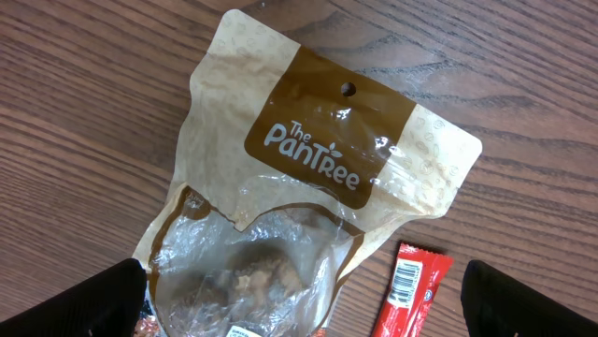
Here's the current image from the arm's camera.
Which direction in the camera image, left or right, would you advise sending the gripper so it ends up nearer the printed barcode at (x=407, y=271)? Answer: right
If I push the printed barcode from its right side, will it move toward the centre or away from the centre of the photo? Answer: toward the centre
